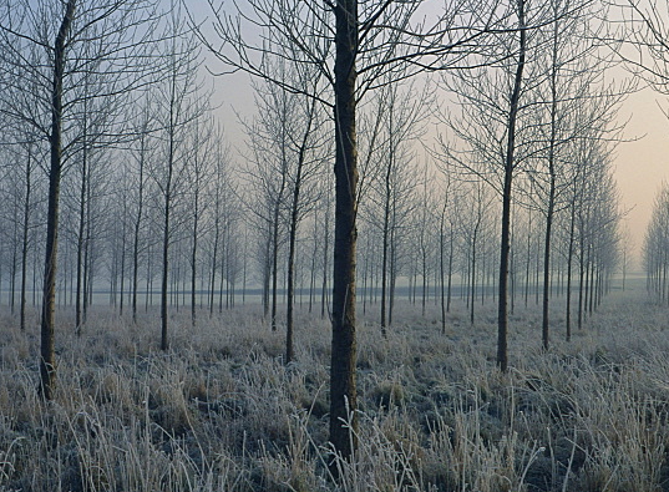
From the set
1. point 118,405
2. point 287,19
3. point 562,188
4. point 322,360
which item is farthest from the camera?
point 562,188

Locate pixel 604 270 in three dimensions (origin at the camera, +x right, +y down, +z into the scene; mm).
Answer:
(17403, 1475, 40081)

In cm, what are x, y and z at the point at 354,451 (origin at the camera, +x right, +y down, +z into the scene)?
(12, 125, 401)

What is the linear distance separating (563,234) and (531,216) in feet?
9.45

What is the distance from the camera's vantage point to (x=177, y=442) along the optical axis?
498 centimetres

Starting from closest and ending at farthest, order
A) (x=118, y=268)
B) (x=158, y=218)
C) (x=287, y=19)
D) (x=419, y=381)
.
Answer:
(x=287, y=19)
(x=419, y=381)
(x=158, y=218)
(x=118, y=268)

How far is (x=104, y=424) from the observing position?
5.26 metres

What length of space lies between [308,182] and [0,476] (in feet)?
32.0

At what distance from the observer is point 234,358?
35.9 ft

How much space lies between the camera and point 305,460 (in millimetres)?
4358

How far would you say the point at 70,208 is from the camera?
16.2 m

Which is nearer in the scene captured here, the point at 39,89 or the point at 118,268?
the point at 39,89

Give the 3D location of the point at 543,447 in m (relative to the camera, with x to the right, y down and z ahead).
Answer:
(1.44, 1.36, 4.43)

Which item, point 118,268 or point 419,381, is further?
point 118,268

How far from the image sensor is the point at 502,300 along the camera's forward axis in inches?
313

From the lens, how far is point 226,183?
19207 millimetres

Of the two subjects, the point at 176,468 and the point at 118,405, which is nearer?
the point at 176,468

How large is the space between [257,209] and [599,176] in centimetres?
901

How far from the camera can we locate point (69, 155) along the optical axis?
651cm

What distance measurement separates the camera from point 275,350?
38.8 feet

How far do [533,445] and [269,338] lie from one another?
8.51m

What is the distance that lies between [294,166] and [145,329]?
601cm

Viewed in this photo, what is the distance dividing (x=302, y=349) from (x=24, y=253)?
909 cm
